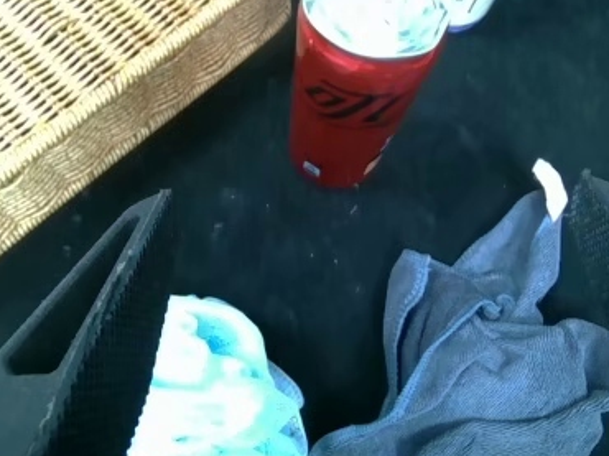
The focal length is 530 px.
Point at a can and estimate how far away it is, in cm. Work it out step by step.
Position in the image: (361, 65)
Endpoints: (297, 41), (422, 83)
Size in the image = sqrt((422 - 297)**2 + (83 - 41)**2) = 132 px
Physical size ~ 5.0 cm
Depth = focal length * physical size / size in the image = 530 * 5.0 / 132 = 20.1 cm
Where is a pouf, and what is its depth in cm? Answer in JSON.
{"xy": [211, 418], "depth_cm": 19.6}
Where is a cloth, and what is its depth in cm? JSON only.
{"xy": [491, 369], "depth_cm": 26.0}
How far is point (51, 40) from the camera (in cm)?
31.5
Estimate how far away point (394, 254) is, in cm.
31.5
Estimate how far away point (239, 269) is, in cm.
30.2
